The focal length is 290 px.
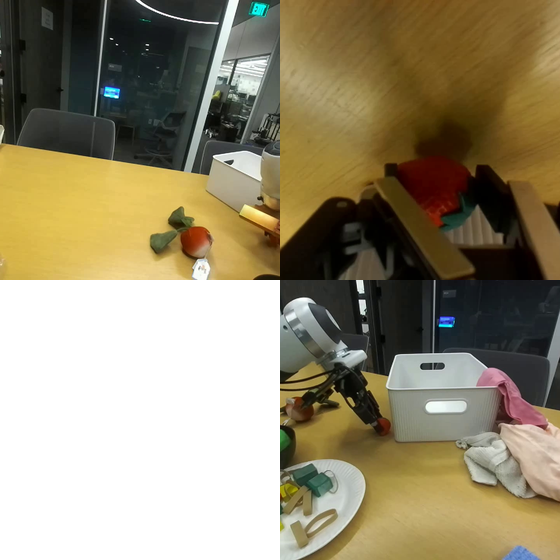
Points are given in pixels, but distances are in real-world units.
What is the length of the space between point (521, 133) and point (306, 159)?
14.4cm

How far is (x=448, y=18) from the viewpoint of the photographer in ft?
0.41

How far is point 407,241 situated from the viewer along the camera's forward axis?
0.295 feet

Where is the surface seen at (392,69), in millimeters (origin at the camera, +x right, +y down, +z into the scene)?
(-14, -35, 143)

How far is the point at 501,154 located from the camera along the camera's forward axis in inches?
7.34

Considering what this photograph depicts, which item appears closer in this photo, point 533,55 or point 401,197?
point 401,197

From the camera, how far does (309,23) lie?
127 millimetres

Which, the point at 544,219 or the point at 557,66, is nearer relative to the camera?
the point at 544,219

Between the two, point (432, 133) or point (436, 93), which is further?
point (432, 133)

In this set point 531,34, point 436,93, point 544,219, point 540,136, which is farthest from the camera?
point 540,136

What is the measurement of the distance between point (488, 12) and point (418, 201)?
0.09 metres

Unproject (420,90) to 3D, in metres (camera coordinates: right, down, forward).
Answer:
(0.000, -0.026, 0.153)

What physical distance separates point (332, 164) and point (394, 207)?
10.9 cm

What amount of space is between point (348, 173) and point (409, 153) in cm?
5.4

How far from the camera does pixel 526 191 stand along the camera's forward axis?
134 mm

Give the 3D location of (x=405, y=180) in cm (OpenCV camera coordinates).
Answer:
(-0.7, 2.0, 14.3)

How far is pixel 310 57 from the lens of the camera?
0.14 m

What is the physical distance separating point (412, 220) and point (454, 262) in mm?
25

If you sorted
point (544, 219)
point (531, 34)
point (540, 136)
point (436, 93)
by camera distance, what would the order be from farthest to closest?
1. point (540, 136)
2. point (436, 93)
3. point (531, 34)
4. point (544, 219)

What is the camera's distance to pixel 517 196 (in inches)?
5.03

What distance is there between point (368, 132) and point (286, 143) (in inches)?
2.42

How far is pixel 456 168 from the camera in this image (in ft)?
0.50

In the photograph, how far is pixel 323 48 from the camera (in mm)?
136
